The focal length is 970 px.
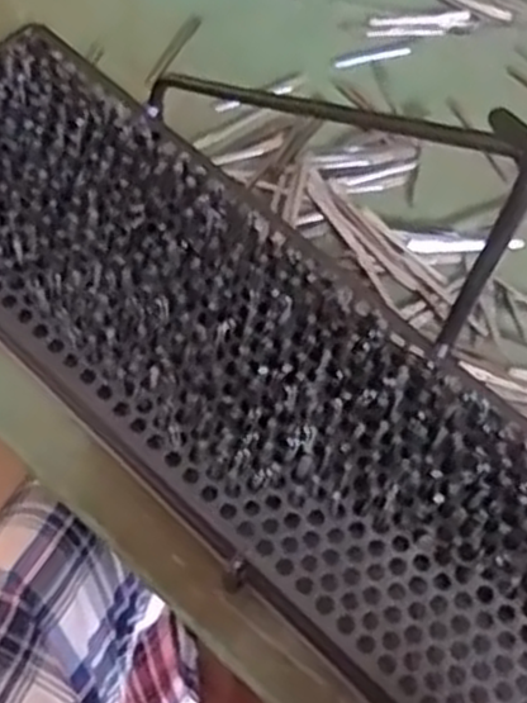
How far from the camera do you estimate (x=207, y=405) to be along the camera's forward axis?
457 millimetres

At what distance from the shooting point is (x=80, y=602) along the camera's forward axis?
0.591 metres

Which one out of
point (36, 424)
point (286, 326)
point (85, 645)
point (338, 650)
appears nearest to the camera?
point (338, 650)

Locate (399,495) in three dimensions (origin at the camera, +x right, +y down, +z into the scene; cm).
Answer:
(6.2, 6.5, 44.6)

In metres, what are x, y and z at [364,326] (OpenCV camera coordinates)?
(0.049, -0.013, 0.473)

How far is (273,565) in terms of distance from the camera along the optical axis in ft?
1.431

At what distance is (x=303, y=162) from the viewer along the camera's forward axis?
60.4 centimetres

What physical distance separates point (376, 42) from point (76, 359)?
0.334 meters

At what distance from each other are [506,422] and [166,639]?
1.322ft

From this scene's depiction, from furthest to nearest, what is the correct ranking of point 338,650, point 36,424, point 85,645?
point 85,645 > point 36,424 > point 338,650

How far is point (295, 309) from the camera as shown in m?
0.472

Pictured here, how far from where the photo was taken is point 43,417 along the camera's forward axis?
521 mm

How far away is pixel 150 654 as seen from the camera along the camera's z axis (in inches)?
29.67

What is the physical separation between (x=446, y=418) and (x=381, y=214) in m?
0.180

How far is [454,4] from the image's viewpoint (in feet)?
2.198

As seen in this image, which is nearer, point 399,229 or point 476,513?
point 476,513

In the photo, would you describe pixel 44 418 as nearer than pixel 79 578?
Yes

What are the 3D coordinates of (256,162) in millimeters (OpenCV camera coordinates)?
(-5, -119, 600)

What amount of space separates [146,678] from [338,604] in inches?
15.02

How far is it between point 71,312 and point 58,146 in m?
0.098

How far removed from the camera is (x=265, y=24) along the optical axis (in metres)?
0.661

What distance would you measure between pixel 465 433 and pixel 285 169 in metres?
0.228

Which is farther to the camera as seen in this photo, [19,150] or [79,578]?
[79,578]
